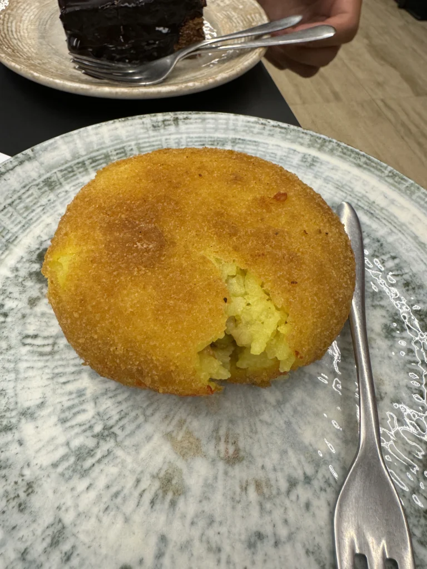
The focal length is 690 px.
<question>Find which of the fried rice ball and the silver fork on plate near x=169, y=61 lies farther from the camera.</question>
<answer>the silver fork on plate</answer>
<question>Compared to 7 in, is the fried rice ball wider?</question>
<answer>nope</answer>
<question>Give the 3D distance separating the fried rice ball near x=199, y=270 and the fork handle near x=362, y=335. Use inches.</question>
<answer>2.6 in</answer>
